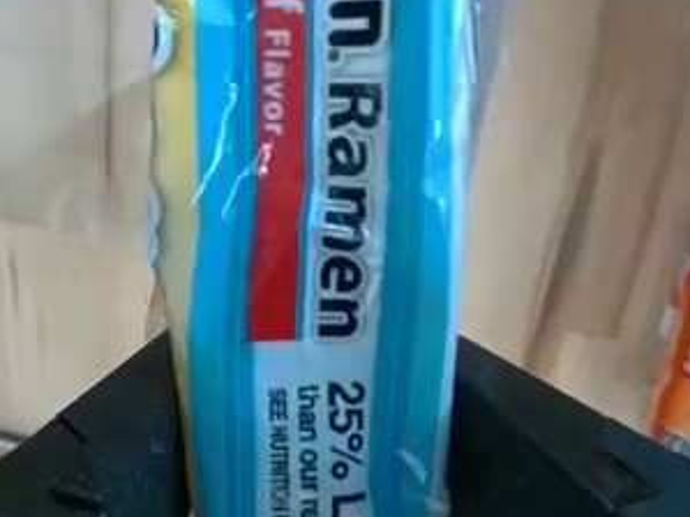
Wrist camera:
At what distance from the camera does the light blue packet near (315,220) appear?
about 7.5 cm
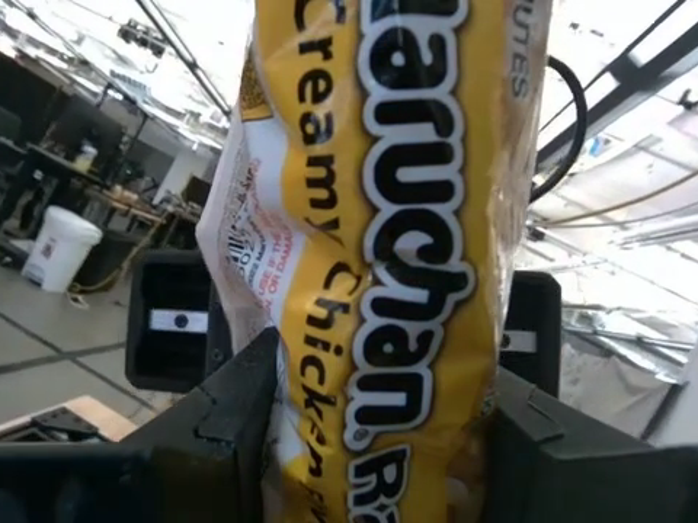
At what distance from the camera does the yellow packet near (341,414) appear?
about 6.6 cm
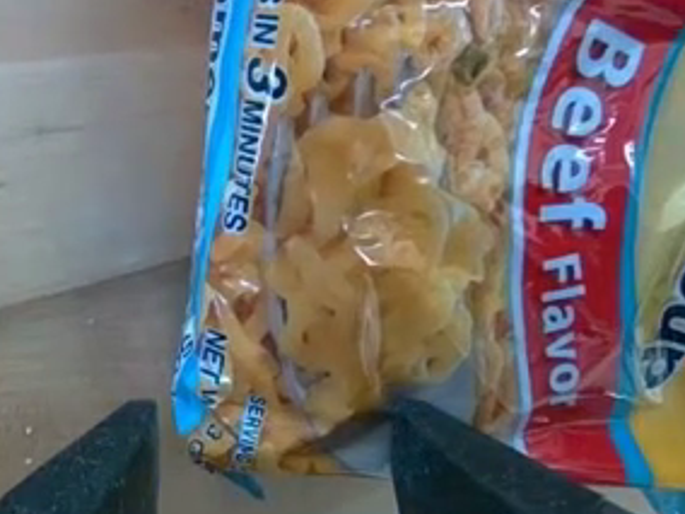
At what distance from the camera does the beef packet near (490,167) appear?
about 10.7 cm
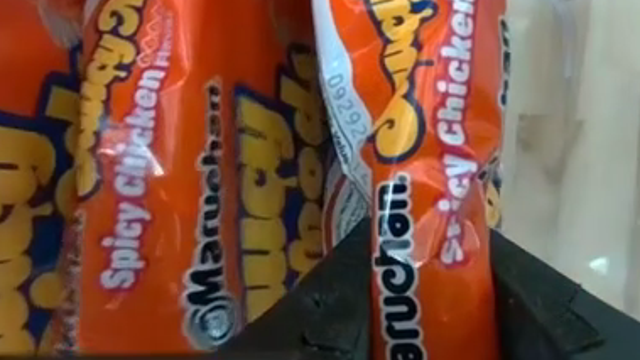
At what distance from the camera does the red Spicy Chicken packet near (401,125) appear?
about 8.1 cm
